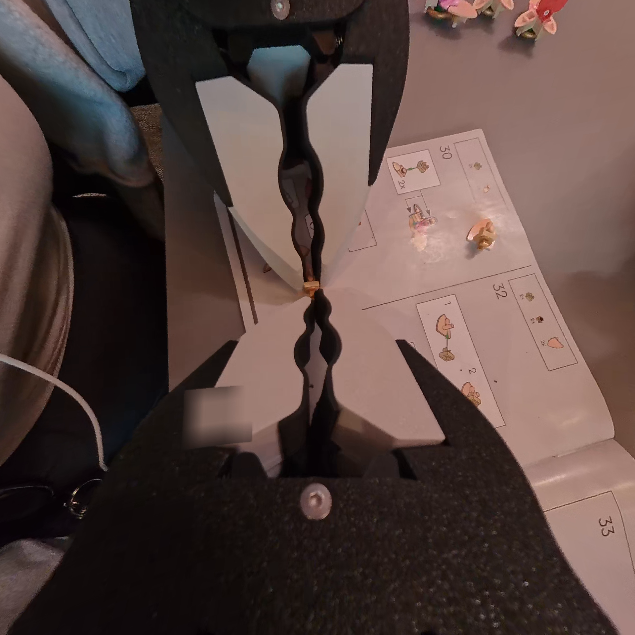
Query: Distance of the point at (x=42, y=190) from the lens? Tell me briefly.
Result: Looks like 14.2 cm.
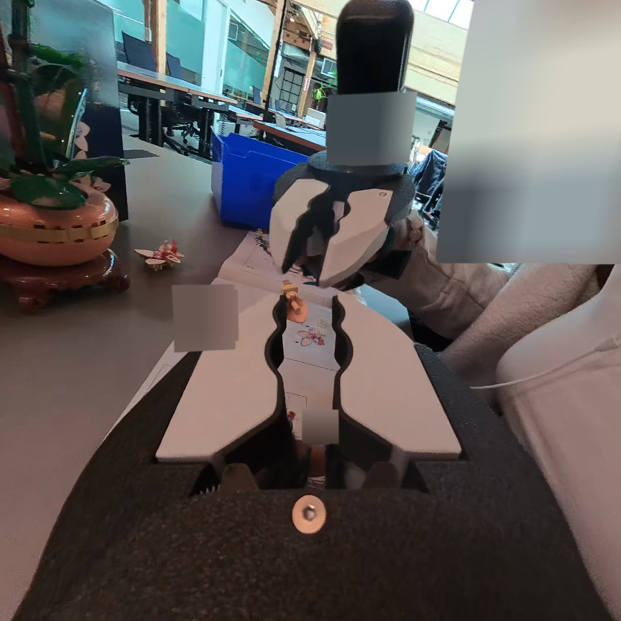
Query: Distance of the point at (x=253, y=252) from the lens? Tell me briefly.
Result: Looks like 39.3 cm.
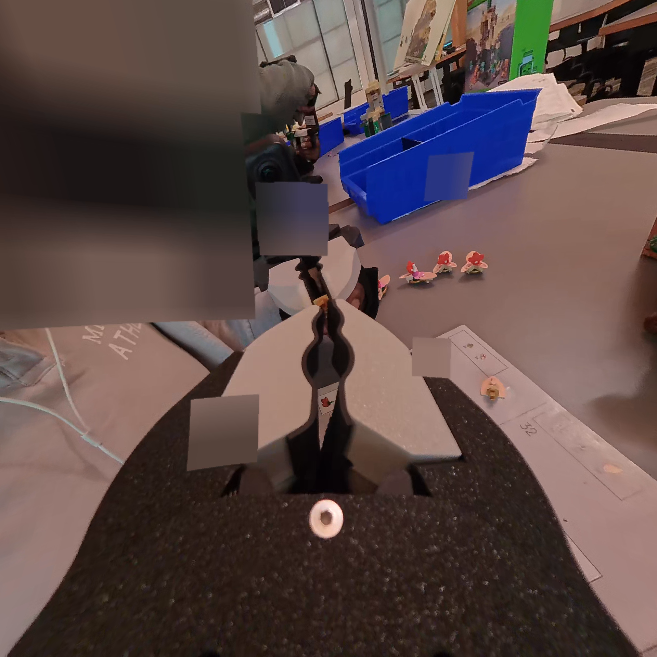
Query: Distance of the point at (x=641, y=577) from the lens? Tell me briefly.
Result: Looks like 12.5 cm.
